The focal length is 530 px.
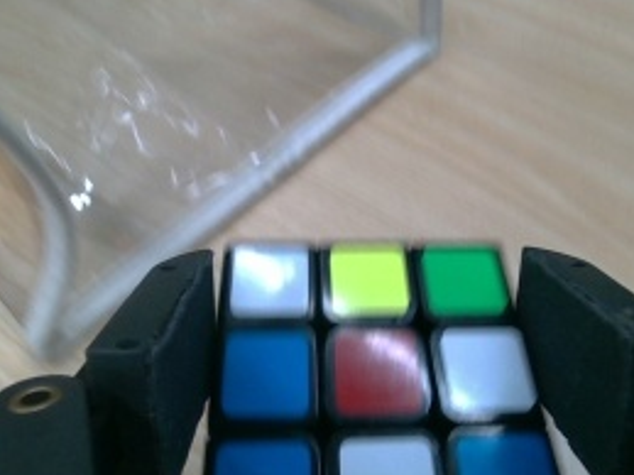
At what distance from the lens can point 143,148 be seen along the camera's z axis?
0.201 metres

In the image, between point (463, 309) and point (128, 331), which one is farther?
point (463, 309)

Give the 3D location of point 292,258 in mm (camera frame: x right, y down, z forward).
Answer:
(-4, 4, 97)

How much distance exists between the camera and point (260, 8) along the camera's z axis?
262mm

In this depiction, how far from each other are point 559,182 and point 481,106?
4.7 centimetres

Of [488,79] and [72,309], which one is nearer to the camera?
[72,309]

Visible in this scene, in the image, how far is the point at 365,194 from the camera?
19.0 cm

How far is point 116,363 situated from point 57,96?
0.189 m

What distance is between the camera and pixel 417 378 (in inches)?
3.32

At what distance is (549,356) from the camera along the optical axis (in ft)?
0.274

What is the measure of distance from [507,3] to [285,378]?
0.257 m

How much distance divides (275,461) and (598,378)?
46 millimetres

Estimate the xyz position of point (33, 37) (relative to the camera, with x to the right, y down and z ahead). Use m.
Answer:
(-0.128, -0.090, 0.241)

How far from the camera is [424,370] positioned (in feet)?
0.279

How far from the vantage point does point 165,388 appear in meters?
0.067

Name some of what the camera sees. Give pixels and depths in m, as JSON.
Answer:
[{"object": "puzzle cube", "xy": [378, 383], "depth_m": 0.083}]

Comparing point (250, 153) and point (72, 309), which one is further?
point (250, 153)

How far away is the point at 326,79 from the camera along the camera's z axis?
228 mm
